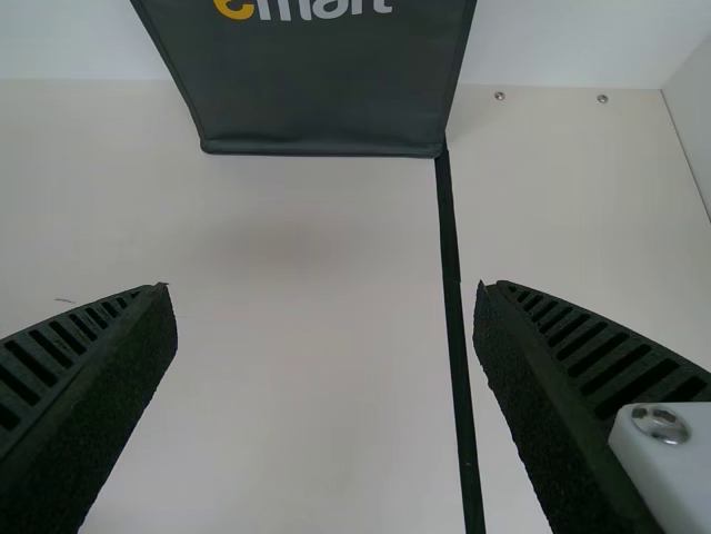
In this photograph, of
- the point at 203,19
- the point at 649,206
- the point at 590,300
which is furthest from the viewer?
the point at 649,206

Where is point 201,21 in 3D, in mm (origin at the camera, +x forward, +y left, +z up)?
(372, 133, 211)

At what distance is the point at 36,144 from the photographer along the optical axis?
539mm

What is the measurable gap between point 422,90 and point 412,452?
0.356m

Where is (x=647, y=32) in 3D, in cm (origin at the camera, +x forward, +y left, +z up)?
(51.8, -34.9, 28.0)

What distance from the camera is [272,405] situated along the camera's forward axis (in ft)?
1.348

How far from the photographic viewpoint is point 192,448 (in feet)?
1.293

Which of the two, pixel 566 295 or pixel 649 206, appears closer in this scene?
pixel 566 295

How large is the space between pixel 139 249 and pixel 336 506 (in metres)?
0.334

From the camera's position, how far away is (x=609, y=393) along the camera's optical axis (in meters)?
0.073

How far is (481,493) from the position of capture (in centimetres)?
38.1

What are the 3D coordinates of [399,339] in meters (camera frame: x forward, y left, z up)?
(0.440, -0.043, -0.074)

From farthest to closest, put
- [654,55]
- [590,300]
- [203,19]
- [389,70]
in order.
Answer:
1. [654,55]
2. [590,300]
3. [389,70]
4. [203,19]

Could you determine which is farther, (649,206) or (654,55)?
(654,55)

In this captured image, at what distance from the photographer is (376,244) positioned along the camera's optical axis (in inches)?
19.13

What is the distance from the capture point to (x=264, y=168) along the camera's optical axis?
52.8 cm

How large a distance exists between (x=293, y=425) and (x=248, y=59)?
0.346m

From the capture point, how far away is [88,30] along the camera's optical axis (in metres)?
0.523

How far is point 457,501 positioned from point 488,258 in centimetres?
24.3

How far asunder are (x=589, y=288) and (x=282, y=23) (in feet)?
1.318

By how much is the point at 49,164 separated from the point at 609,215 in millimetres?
674

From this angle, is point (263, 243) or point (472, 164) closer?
point (263, 243)

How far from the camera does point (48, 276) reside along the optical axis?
1.524 ft
